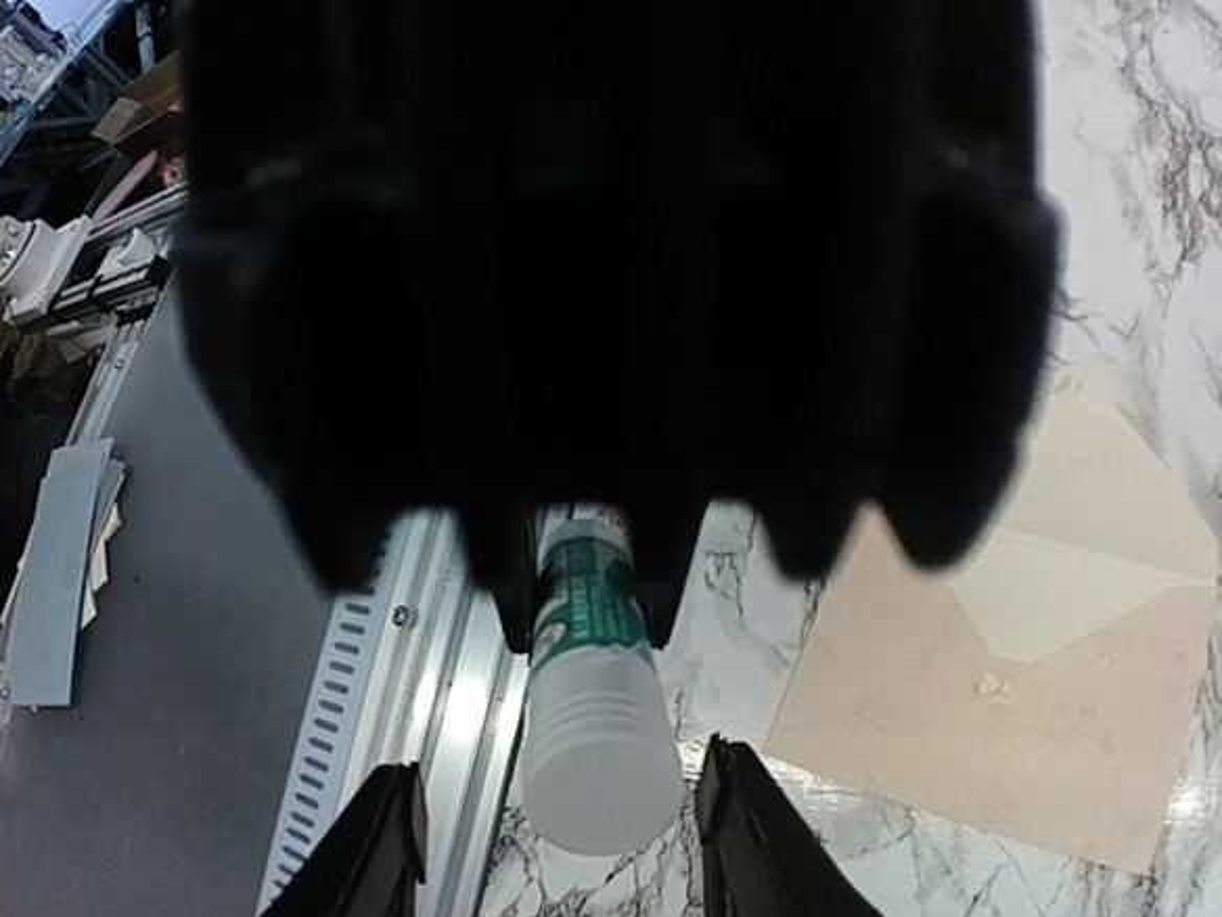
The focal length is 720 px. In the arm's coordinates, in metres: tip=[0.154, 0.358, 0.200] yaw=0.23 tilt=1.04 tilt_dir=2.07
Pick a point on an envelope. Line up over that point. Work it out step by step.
Envelope: at (1009, 691)
Where the gripper would land: (748, 795)
Gap right in the image ≈ 0.104 m
Gap up in the image ≈ 0.021 m
Image right, in the arm's axes = (cos(yaw), sin(yaw)) = (cos(0.23), sin(0.23)) = (0.974, 0.228)
Image up, in the arm's axes = (-sin(yaw), cos(yaw)) = (-0.228, 0.974)
Move = gap right × image right + gap up × image up = 0.104 × (0.974, 0.228) + 0.021 × (-0.228, 0.974) = (0.097, 0.044) m
New position = tip + move = (0.154, 0.358) + (0.097, 0.044) = (0.251, 0.402) m
Length of the move = √(0.097² + 0.044²) = 0.107 m
Lined up before moving (within 0.02 m)? 0.107 ≥ 0.02, so no
